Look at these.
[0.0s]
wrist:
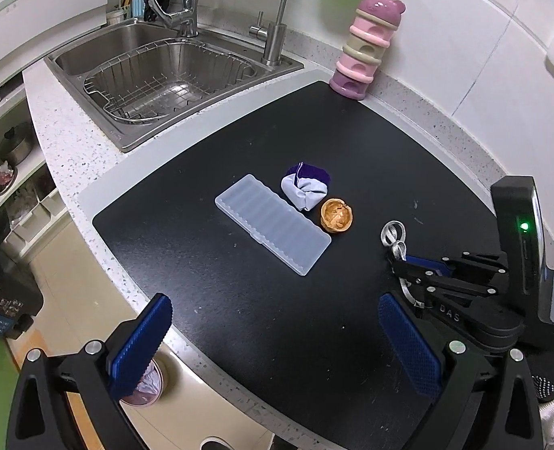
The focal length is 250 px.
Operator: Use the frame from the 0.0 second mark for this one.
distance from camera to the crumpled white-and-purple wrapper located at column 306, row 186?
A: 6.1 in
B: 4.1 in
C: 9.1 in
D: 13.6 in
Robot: C
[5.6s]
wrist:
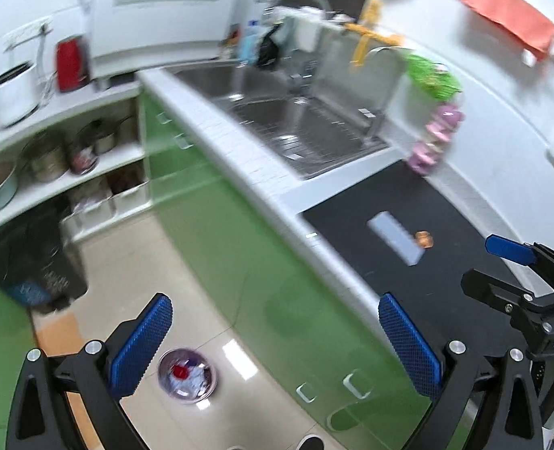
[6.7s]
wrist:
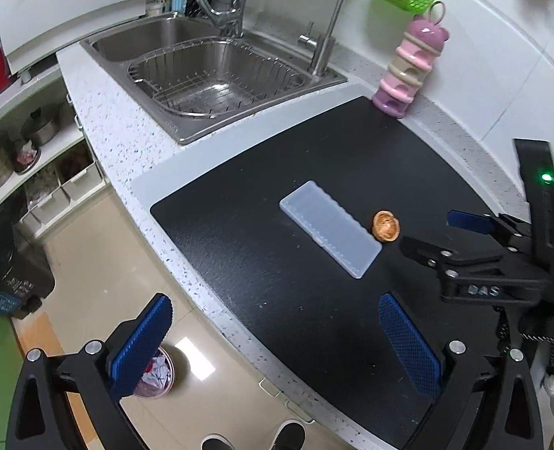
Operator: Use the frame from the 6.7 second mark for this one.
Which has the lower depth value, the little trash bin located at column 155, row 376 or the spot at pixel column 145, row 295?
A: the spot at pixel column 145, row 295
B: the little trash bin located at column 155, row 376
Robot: B
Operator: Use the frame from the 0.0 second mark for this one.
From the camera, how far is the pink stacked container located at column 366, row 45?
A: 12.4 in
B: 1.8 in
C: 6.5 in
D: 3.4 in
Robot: A
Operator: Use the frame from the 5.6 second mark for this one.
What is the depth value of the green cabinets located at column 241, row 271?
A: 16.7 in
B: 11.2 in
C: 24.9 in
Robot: C
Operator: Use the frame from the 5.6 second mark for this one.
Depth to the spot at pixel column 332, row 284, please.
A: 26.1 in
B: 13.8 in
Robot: B
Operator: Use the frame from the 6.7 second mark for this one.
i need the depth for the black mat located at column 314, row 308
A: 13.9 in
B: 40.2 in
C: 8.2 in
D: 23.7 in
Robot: C
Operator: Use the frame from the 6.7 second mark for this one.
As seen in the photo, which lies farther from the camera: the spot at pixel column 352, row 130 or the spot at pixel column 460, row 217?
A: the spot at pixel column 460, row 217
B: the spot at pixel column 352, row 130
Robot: B
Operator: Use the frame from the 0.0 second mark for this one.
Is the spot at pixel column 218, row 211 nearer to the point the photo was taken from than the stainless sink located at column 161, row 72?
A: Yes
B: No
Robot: A
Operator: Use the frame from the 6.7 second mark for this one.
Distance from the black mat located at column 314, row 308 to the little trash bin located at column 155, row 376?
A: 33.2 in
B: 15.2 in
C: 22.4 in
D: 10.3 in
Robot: A
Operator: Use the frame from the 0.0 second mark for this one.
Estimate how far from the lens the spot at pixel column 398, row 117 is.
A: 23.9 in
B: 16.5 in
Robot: B
